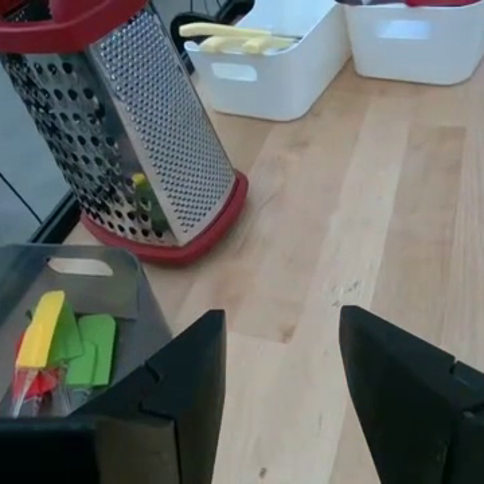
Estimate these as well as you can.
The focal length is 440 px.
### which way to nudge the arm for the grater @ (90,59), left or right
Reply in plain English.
Left, as far as I can tell.

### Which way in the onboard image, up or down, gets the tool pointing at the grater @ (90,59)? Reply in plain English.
Move the hand up.

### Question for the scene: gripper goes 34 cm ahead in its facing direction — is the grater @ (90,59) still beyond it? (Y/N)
N

